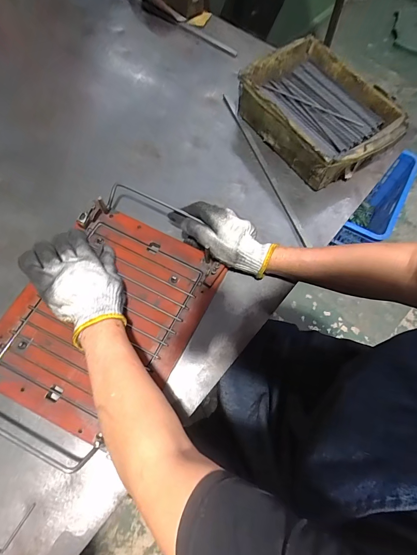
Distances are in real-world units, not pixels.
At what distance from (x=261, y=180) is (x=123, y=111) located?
282 mm

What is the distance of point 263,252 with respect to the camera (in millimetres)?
445

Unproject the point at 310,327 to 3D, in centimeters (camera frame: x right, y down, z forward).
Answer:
(38.8, 19.5, 118.1)

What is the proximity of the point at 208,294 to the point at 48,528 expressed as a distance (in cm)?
34.9

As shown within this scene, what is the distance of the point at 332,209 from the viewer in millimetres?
545

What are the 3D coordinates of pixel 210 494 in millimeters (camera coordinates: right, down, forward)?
(1, 145, 200)

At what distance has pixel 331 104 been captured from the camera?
0.560 m

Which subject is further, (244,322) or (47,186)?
(47,186)

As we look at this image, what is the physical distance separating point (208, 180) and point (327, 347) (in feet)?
1.149

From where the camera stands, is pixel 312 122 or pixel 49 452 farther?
pixel 312 122

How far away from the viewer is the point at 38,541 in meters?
0.353

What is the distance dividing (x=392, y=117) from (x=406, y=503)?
1.885 ft

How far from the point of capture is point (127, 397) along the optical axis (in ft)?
0.940

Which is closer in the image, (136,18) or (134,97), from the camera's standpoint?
(134,97)

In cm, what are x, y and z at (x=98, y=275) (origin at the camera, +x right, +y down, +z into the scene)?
(-14.2, -0.1, 41.6)

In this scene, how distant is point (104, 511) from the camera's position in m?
0.370

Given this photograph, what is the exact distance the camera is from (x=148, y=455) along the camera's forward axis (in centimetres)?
24.0

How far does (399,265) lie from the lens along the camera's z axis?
0.384m

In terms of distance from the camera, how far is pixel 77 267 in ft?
1.360

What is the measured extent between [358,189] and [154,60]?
0.489 meters

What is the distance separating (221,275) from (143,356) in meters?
0.161

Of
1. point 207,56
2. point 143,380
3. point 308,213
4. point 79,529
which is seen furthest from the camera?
point 207,56

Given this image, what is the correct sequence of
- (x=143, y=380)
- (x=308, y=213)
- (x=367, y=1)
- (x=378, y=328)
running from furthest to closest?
(x=367, y=1)
(x=378, y=328)
(x=308, y=213)
(x=143, y=380)
